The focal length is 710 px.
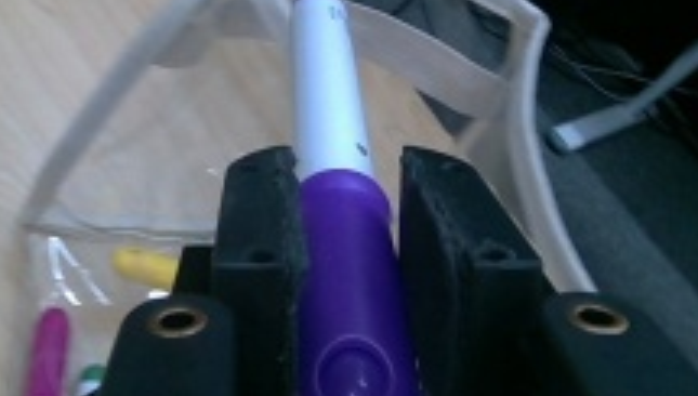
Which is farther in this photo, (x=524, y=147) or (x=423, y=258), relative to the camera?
(x=524, y=147)

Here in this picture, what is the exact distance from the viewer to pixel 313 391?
86mm

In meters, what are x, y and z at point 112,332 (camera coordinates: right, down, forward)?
(-0.116, 0.066, 0.340)

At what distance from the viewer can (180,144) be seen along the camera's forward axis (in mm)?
419

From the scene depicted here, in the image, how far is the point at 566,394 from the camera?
0.07 meters

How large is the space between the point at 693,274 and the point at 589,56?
2.175ft

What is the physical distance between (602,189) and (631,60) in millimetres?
526

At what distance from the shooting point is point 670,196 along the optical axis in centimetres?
187.4

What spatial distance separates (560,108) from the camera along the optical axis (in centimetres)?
185.6

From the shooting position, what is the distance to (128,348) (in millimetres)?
66

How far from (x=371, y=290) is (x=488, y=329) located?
0.02m

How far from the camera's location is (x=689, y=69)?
1.80 metres

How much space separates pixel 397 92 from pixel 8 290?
0.32m

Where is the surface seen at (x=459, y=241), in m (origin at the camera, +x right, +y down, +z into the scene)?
(0.012, 0.005, 0.080)

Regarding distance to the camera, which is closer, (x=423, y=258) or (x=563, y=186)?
(x=423, y=258)

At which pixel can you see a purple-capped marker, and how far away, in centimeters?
[345, 254], 9.7 centimeters

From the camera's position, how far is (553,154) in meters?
1.73
